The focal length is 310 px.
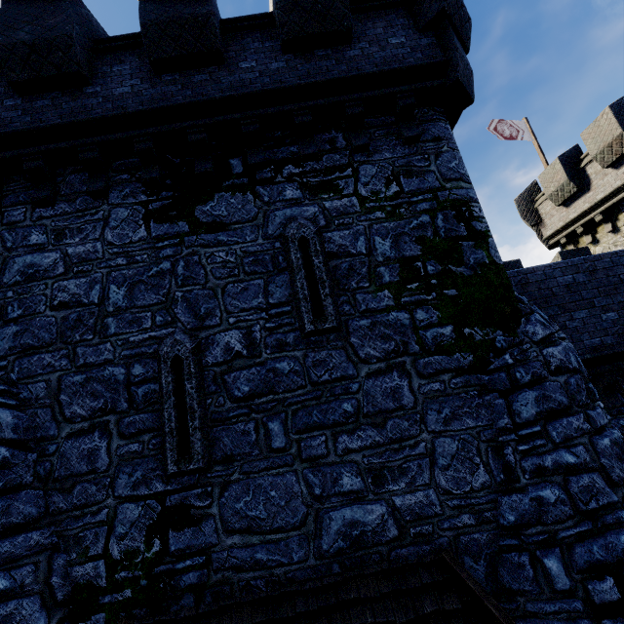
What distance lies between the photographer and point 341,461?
460 centimetres

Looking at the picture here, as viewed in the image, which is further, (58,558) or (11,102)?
(11,102)

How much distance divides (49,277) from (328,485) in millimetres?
5809

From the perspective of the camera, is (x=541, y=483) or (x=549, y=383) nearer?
(x=541, y=483)

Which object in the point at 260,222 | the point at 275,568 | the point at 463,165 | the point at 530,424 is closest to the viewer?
the point at 275,568

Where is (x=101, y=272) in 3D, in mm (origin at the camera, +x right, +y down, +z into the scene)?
(-3675, -691, 5457)

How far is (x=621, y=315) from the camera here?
313 inches

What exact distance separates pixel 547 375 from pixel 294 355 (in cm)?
391

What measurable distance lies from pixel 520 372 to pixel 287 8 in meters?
7.58

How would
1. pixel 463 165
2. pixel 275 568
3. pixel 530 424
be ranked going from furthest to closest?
pixel 463 165 > pixel 530 424 > pixel 275 568

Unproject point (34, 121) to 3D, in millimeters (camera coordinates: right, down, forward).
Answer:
(-5109, -3511, 5746)

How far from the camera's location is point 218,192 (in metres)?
5.85

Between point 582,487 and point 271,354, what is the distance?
4682mm

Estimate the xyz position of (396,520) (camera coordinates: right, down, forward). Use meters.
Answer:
(1.19, 2.93, 4.39)

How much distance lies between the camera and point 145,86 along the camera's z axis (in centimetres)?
593

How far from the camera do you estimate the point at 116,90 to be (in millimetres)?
5918

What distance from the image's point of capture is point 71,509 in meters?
4.48

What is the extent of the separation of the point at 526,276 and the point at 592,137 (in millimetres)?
9112

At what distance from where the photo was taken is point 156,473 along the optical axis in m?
4.59

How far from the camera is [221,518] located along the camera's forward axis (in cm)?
443

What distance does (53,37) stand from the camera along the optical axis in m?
5.62

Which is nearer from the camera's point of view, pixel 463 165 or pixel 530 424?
pixel 530 424

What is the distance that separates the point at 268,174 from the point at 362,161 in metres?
1.81
